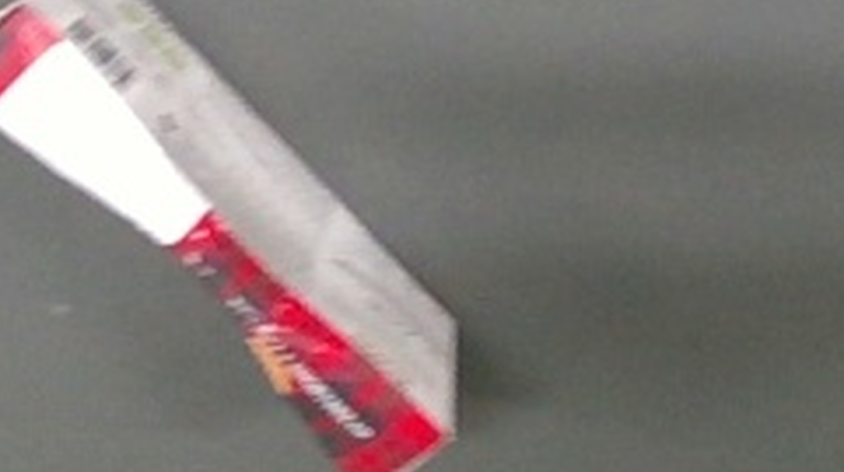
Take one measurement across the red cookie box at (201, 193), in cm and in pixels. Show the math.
Real size ≈ 21.0 cm
Opposite edges: (12, 5), (446, 438)
Size in pixels = √((446 - 12)² + (438 - 5)²) = 613 px
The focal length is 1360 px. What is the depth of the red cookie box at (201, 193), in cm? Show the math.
Depth = focal length × real size / size in pixels = 1360 × 21.0 / 613 = 46.6 cm
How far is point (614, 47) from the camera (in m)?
0.540
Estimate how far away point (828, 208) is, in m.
0.558
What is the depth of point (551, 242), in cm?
56.6
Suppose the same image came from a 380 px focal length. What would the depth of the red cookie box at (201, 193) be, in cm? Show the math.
Depth = focal length × real size / size in pixels = 380 × 21.0 / 613 = 13.0 cm
